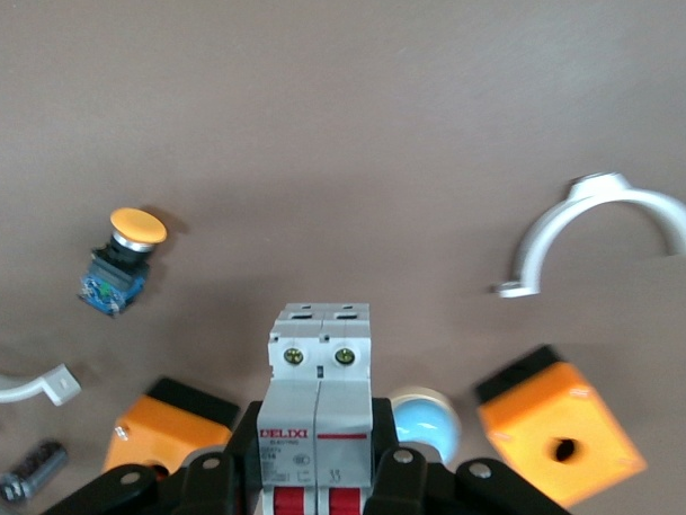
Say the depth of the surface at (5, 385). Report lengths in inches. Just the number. 15.1
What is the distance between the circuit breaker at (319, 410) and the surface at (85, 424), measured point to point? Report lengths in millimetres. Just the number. 365
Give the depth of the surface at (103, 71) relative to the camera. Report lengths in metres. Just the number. 0.317
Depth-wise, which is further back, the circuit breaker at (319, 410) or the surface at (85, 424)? surface at (85, 424)
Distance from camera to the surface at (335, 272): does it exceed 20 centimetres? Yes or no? yes
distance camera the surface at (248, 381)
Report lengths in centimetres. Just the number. 37.1
